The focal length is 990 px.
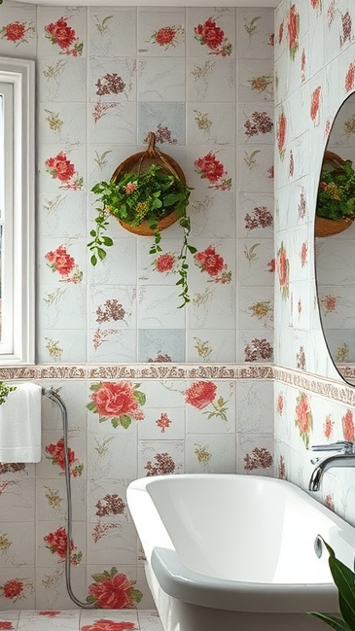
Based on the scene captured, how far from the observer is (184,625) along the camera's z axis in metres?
2.54

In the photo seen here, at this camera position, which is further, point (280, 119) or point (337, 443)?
point (280, 119)

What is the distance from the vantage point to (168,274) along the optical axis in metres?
4.33

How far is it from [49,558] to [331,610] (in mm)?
2077

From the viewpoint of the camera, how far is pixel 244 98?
4368 mm

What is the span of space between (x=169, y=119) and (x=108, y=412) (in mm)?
1309

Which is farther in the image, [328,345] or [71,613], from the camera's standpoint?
[71,613]

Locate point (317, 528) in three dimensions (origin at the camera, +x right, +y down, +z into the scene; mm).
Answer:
(470, 716, 3306)

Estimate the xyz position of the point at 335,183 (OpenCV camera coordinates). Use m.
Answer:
(0.54, -0.45, 3.41)

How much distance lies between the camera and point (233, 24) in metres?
4.36

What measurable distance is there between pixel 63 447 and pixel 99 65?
1.66 metres

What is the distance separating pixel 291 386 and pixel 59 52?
68.6 inches

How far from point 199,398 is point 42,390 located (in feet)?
2.25

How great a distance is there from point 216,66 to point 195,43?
14 centimetres

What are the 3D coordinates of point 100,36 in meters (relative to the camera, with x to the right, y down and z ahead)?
(-0.33, -1.21, 4.30)

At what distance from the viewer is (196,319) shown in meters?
4.35

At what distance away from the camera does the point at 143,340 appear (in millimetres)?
4317

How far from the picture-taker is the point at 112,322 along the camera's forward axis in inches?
170

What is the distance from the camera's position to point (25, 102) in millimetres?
4251

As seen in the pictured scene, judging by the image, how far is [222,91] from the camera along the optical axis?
435cm
